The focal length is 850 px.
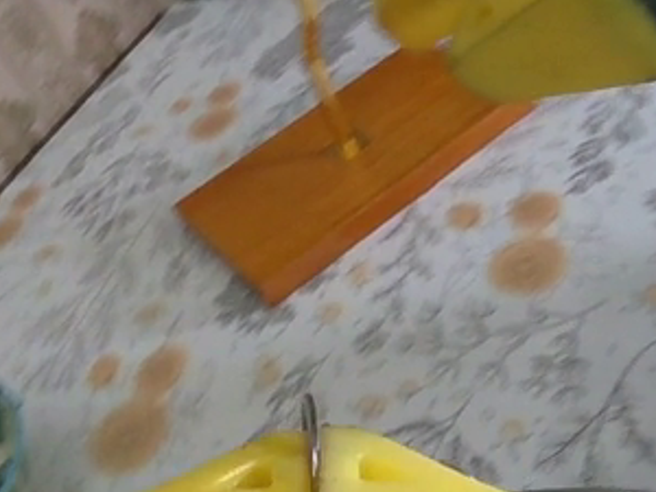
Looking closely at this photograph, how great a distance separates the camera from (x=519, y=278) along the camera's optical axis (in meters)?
0.43

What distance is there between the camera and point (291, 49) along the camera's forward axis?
698mm

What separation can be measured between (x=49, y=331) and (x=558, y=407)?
31.6cm

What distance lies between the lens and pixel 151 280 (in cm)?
53.2

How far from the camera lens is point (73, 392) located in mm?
482

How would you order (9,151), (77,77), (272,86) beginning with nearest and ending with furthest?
1. (272,86)
2. (9,151)
3. (77,77)

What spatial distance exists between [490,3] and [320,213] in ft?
1.14

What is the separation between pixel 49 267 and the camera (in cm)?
58.3

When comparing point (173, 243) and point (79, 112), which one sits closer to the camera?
point (173, 243)

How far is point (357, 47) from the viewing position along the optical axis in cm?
66.2

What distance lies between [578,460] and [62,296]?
1.127 feet

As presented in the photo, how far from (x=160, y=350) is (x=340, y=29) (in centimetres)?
33.5

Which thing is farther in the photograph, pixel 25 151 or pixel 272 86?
pixel 25 151

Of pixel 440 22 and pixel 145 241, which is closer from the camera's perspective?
pixel 440 22

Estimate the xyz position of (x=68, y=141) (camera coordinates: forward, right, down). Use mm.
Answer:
(716, -222, -90)

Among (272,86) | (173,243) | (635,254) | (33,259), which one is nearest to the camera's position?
(635,254)

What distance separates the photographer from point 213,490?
8.0 centimetres

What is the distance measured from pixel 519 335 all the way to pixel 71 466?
0.23m

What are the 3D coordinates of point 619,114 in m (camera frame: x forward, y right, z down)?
(0.495, 0.169, -0.077)

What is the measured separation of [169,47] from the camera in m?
0.79

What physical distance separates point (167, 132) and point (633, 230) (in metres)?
0.38

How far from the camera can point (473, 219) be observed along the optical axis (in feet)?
1.55

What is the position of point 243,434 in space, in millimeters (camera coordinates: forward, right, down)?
(419, -41, 89)
